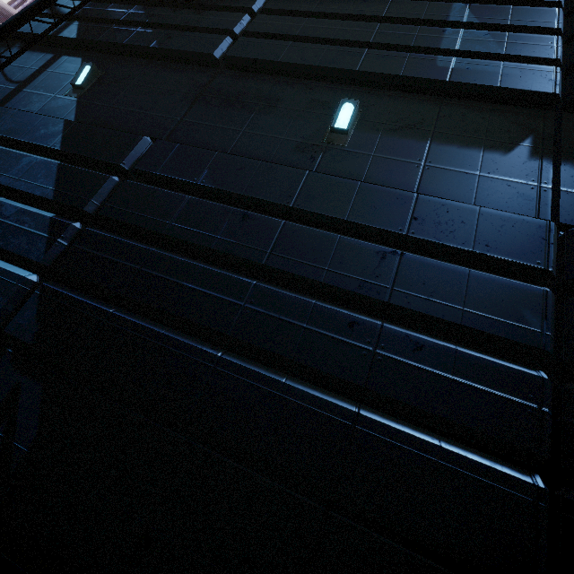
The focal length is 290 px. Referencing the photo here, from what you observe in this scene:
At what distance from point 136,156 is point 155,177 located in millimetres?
703

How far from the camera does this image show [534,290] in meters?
3.06

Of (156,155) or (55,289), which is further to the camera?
(156,155)

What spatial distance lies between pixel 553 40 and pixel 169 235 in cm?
707

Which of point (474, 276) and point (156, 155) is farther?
point (156, 155)

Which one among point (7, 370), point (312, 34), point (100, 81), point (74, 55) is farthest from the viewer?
point (74, 55)

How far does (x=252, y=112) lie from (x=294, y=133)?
996mm

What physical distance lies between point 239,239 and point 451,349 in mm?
2720

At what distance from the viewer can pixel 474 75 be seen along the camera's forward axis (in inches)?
184

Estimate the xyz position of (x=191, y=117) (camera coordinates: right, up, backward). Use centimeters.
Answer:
(-176, 313, -528)

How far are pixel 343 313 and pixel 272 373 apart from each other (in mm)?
997

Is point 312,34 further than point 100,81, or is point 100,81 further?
point 100,81

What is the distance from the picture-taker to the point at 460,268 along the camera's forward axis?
324cm

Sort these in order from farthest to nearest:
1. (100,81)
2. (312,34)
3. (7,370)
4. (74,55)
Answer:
(74,55)
(100,81)
(312,34)
(7,370)

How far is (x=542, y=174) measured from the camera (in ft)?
13.0

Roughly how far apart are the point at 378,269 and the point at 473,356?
4.22 feet

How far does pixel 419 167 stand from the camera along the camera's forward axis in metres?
4.22

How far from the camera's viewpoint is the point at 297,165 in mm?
4484

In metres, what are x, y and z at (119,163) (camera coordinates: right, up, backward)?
(-2.68, 1.97, -4.59)

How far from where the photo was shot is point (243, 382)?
2941 millimetres

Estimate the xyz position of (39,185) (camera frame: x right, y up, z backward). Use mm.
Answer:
(-3939, 1617, -4559)

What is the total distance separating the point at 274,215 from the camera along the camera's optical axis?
13.3 ft

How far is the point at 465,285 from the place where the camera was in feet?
10.3
